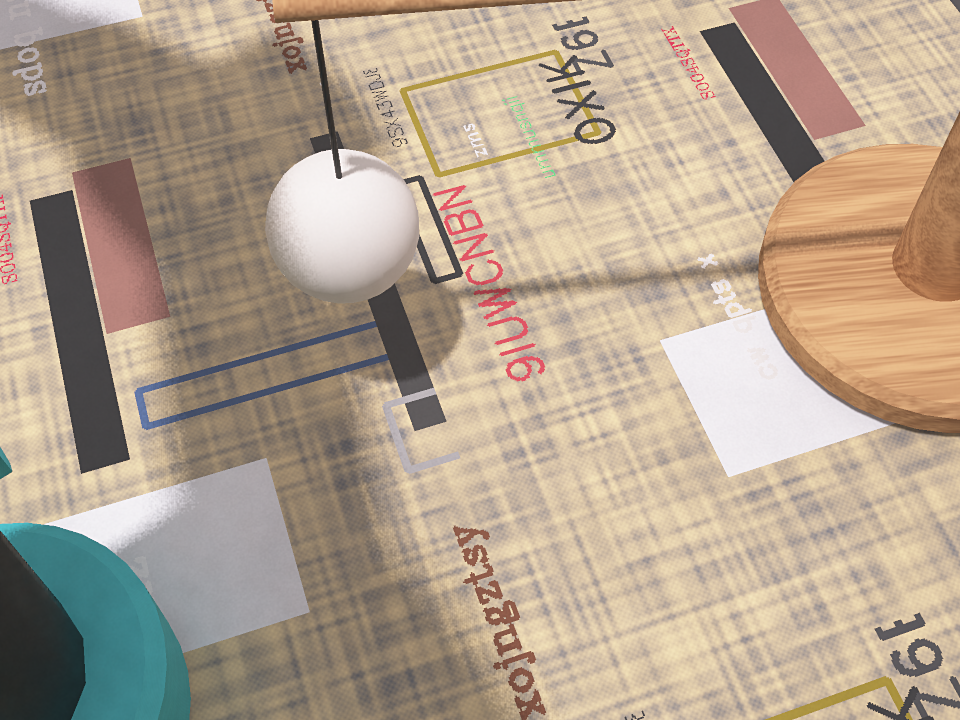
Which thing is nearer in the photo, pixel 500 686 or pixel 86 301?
pixel 500 686

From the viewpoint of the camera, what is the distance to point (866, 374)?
0.340 m

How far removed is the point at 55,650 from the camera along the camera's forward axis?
254 millimetres

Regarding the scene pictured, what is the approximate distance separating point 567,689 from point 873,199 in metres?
0.179

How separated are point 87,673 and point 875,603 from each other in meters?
0.198

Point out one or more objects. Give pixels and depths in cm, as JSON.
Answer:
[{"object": "ball", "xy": [342, 226], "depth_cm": 29.5}]

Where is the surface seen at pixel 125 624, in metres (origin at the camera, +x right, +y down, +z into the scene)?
(-0.082, 0.061, 0.280)

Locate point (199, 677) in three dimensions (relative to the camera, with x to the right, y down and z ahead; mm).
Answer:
(-72, 81, 309)

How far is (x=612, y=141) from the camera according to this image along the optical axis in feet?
1.328

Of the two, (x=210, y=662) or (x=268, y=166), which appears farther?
(x=268, y=166)

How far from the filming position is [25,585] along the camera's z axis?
0.242 meters

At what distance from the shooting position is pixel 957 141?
31.1 centimetres

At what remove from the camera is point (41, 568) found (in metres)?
0.288

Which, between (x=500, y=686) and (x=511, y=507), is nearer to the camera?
(x=500, y=686)

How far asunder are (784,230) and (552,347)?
7.9cm

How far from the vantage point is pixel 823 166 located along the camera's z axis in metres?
0.380

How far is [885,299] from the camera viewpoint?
1.160 feet

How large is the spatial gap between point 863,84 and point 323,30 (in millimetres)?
190
